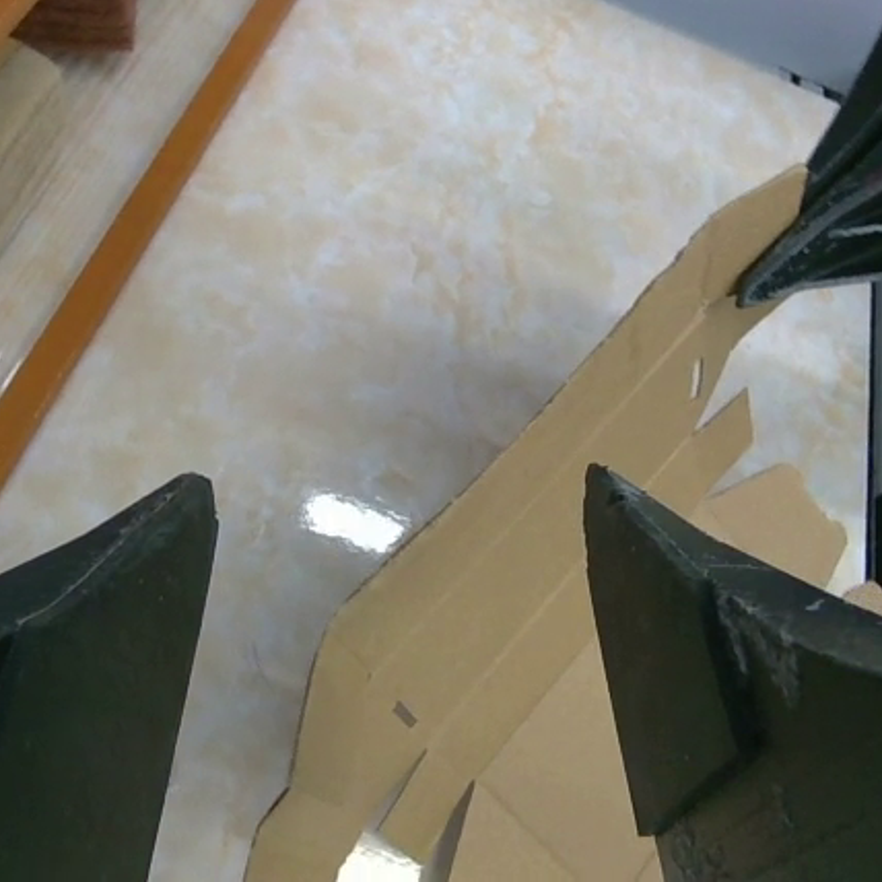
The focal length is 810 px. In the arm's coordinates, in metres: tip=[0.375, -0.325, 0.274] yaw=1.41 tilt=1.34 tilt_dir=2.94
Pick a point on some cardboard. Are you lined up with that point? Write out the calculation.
Cardboard: at (495, 769)
Spot straight below the gripper: (296, 672)
Error right in the image ≈ 0.095 m
Error up in the image ≈ -0.039 m
Image right, in the arm's axes = (cos(yaw), sin(yaw)) = (cos(1.41), sin(1.41)) = (0.160, 0.987)
Image up, in the arm's axes = (-sin(yaw), cos(yaw)) = (-0.987, 0.160)
Move = error right × image right + error up × image up = 0.095 × (0.160, 0.987) + (-0.039) × (-0.987, 0.160) = (0.054, 0.088) m
Target = tip + move = (0.375, -0.325) + (0.054, 0.088) = (0.429, -0.237) m
Distance to move = √(0.054² + 0.088²) = 0.103 m
Lined up (within 0.02 m)? 0.103 ≥ 0.02, so no
